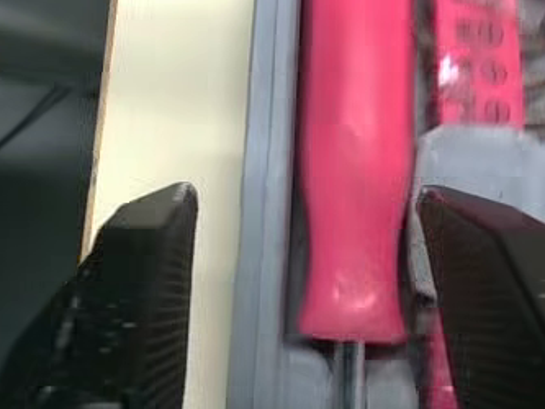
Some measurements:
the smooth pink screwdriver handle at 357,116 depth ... 12.1 centimetres
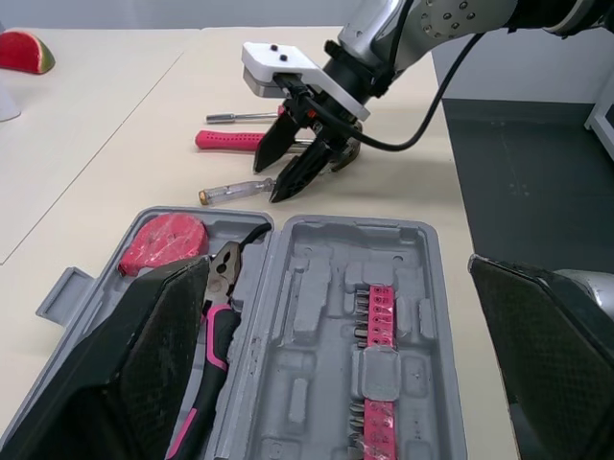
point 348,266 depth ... 27.1 centimetres
